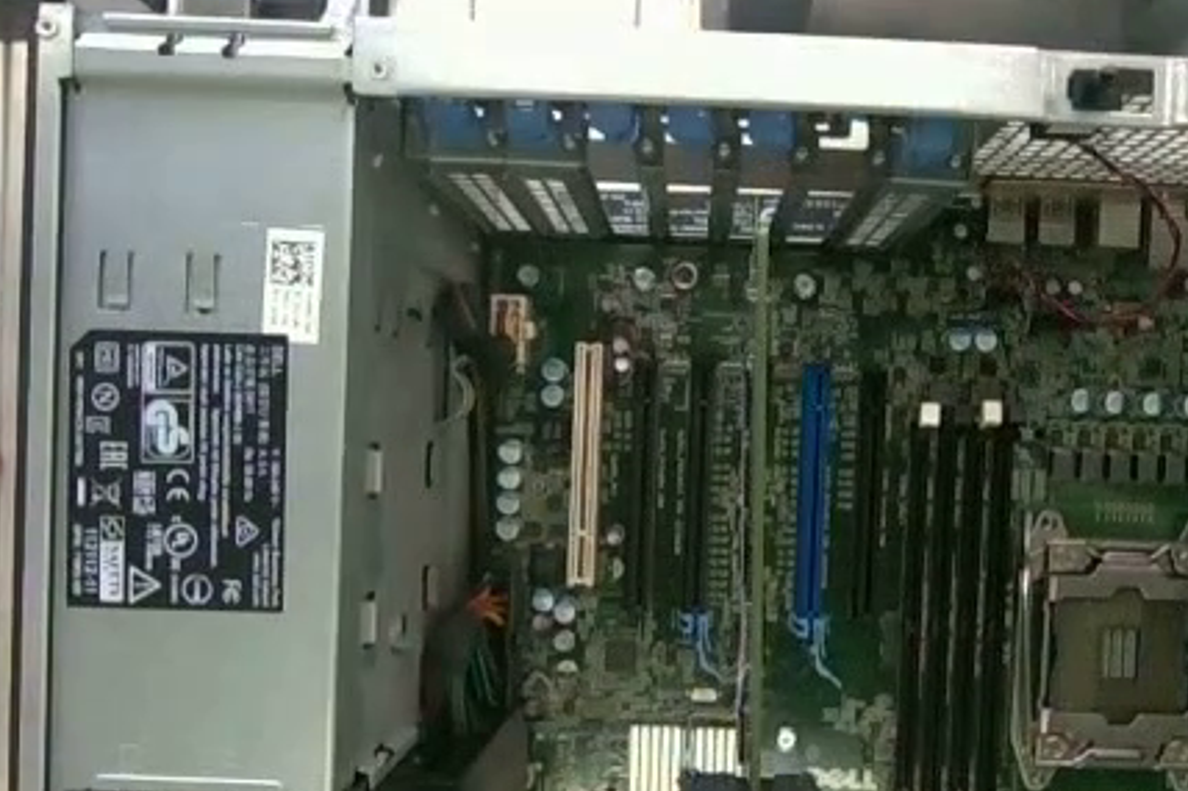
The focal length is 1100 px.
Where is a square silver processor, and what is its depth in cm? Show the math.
Pixel: (1125, 620)
Edge pixels: (1119, 766), (1123, 541)
Size in pixels = √((1123 − 1119)² + (766 − 541)²) = 225 px
Physical size ≈ 8.3 cm
Distance from the camera = focal length × physical size ÷ size in pixels = 1100 × 8.3 ÷ 225 = 40.6 cm
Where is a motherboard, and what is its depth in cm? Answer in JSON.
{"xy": [964, 525], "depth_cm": 39.8}
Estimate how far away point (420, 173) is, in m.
0.299
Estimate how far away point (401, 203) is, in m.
0.292
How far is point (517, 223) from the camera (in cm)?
36.8
